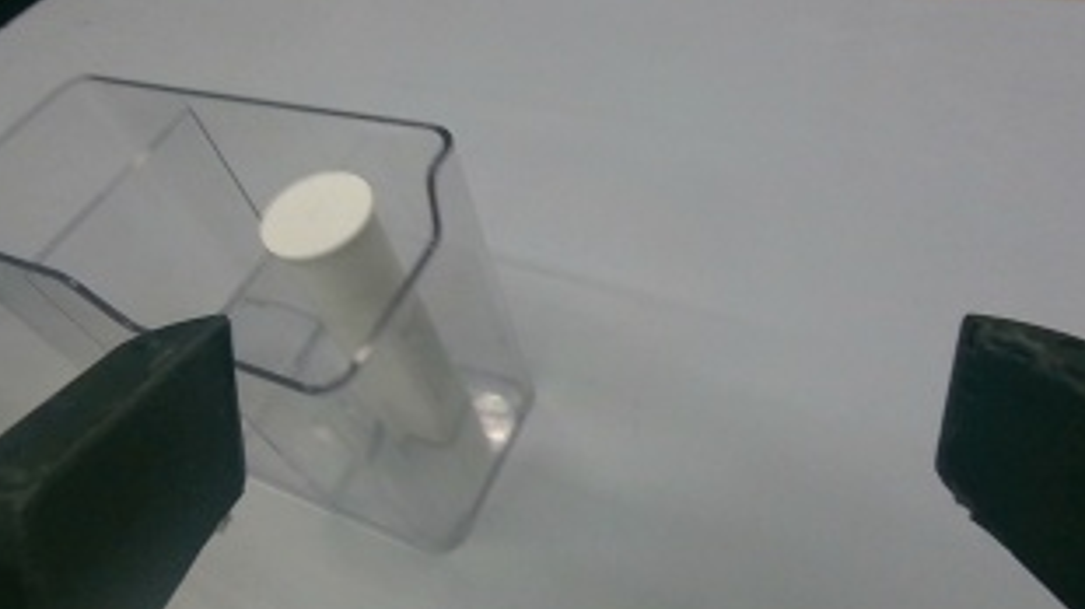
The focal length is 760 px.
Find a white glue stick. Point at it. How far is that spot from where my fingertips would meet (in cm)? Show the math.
Where the fingertips would meet: pixel (577, 341), depth ~ 11.2 cm
White glue stick: pixel (323, 236), depth ~ 17.1 cm
Forward = object depth - fingertip depth = 17.1 - 11.2 = 5.9 cm
Right of the fingertips ~ -5.2 cm
Down from the fingertips ~ -2.0 cm
Distance = sqrt(forward**2 + right**2 + down**2) = sqrt(5.9**2 + (-5.2)**2 + (-2.0)**2) = 8.1 cm
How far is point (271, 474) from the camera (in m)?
0.223
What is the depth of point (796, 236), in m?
0.257
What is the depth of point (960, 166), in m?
0.262
